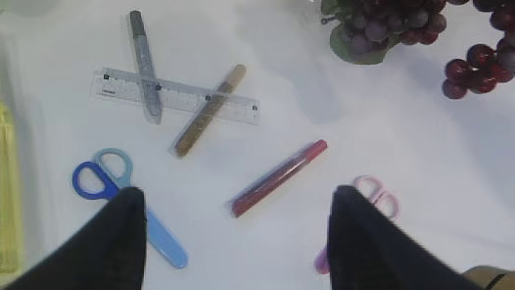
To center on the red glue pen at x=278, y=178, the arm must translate right.
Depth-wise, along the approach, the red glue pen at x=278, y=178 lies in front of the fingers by 0.301 metres.
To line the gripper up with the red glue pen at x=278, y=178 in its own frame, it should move 0.042 metres right and 0.171 metres down.
